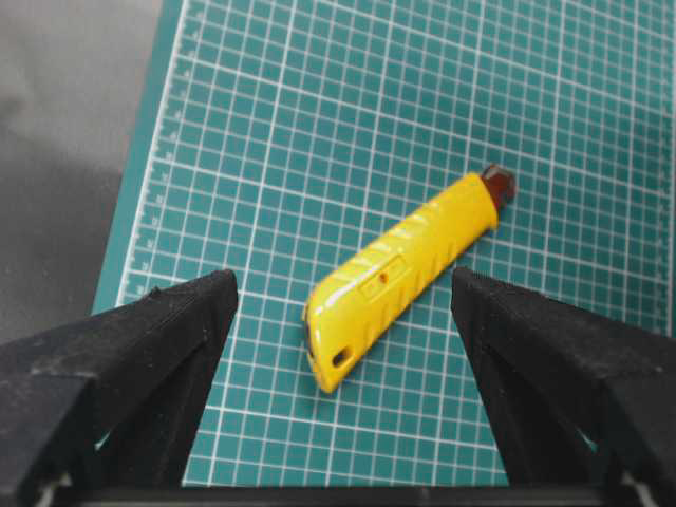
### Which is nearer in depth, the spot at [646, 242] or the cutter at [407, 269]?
The cutter at [407, 269].

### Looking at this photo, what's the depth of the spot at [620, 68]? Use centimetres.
Roughly 37.5 cm.

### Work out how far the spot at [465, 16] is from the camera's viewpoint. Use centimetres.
Roughly 34.9 cm.

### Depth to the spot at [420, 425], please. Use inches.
Roughly 12.0 in.

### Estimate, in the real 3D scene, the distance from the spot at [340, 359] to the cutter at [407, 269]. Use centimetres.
Roughly 4.8 cm.

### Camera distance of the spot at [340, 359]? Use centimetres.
Roughly 28.8 cm.

